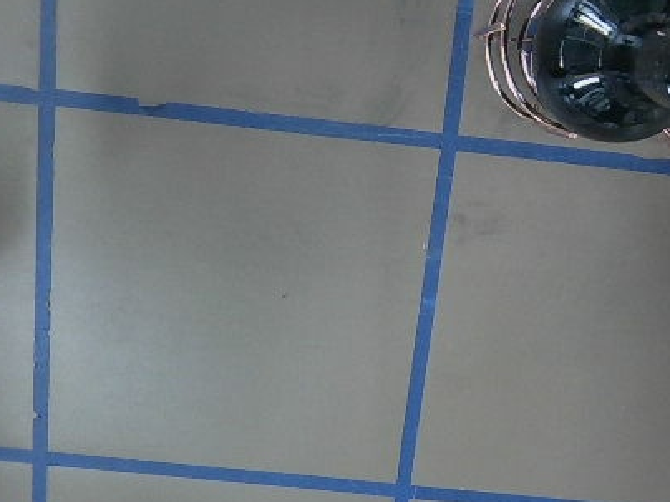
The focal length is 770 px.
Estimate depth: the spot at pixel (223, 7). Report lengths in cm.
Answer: 46 centimeters.
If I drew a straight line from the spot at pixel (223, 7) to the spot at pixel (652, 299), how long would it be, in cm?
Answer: 32 centimeters.
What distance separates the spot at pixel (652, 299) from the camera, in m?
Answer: 0.48 meters.
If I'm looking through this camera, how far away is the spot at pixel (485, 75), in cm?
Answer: 46 centimeters.
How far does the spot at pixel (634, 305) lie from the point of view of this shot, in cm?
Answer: 48 centimeters.
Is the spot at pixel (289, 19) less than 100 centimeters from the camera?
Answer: Yes.
